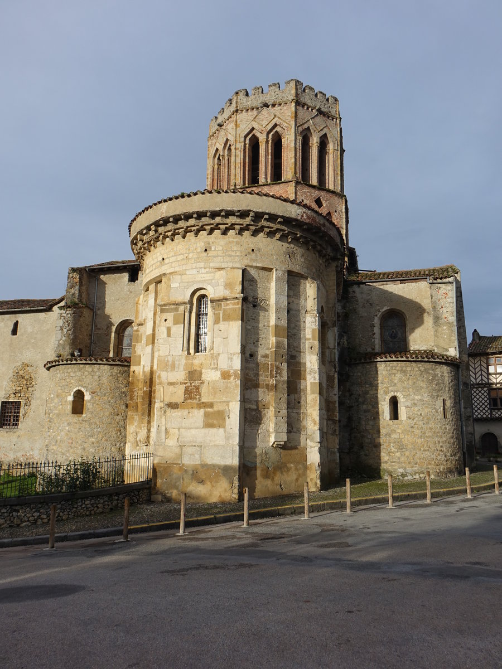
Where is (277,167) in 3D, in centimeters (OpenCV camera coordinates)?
(138, -872, 2667)

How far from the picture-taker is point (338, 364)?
19.7 meters

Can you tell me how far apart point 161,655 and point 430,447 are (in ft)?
52.5

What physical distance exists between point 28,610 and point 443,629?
3.98m

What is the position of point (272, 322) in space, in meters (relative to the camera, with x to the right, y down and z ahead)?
(0.62, -0.35, 14.76)

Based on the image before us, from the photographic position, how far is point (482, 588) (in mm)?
5395

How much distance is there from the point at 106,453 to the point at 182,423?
5969 millimetres

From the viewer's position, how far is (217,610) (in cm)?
489

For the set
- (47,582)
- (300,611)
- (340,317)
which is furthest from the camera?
(340,317)

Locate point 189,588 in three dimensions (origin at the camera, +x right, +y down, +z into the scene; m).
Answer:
(-0.68, 2.85, 5.73)

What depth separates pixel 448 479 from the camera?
1788 centimetres

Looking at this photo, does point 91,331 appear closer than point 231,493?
No

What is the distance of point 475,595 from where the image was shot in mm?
5141

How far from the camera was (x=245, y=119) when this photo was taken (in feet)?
87.2

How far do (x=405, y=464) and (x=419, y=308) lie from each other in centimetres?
736

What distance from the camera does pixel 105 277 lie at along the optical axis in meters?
24.1

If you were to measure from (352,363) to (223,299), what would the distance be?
7322mm

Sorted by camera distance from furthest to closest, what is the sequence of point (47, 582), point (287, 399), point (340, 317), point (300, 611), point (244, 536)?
point (340, 317)
point (287, 399)
point (244, 536)
point (47, 582)
point (300, 611)

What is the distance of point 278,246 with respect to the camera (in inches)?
599

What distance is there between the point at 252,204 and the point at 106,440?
10125mm

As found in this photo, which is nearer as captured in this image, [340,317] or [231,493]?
[231,493]

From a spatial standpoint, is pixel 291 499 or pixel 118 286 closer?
pixel 291 499

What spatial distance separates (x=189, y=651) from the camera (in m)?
3.95
